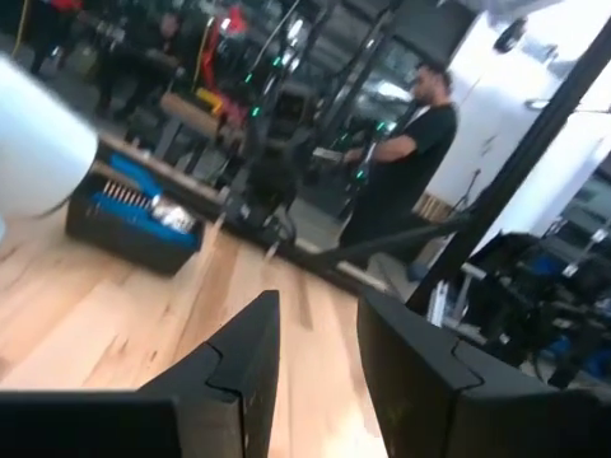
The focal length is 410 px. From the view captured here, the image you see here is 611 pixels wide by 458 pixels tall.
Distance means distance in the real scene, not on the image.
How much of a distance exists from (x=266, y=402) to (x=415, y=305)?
781mm

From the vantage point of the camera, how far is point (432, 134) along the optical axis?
6.713 ft

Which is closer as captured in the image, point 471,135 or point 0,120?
point 0,120

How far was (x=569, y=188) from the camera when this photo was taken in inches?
140.72

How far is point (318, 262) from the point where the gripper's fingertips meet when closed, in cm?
66.6

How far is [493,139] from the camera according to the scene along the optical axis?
14.056ft

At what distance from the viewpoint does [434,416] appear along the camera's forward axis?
0.065 m

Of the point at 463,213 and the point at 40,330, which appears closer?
the point at 40,330

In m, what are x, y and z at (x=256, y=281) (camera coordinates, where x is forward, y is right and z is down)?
(0.617, -0.074, 0.079)

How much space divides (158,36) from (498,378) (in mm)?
3470

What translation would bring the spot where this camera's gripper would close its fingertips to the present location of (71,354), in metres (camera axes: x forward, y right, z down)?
(0.199, -0.186, 0.077)

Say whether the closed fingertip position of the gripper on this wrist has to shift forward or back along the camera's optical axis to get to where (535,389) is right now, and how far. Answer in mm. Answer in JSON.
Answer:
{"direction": "back", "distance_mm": 49}

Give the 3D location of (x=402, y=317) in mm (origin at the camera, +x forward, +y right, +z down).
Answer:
(87, 20, 19)

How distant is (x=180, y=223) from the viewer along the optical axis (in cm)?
54.2

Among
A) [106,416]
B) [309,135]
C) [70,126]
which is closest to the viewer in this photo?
[106,416]

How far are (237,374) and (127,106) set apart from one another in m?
3.562

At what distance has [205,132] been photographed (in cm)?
193.8

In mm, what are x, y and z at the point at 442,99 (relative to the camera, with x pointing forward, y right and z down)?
(2291, 745, -706)

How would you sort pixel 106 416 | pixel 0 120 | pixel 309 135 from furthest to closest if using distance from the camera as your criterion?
pixel 309 135 > pixel 0 120 > pixel 106 416

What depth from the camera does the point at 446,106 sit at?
2.197m

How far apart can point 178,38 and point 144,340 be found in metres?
3.125

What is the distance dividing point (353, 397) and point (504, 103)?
438.9 centimetres

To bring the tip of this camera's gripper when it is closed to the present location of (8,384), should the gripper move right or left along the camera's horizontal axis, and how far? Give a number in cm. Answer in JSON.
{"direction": "left", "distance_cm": 20.0}

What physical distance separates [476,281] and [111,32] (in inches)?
124.68

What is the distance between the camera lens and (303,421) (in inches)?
15.45

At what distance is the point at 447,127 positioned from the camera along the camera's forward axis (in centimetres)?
208.6

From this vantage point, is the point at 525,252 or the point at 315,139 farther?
the point at 525,252
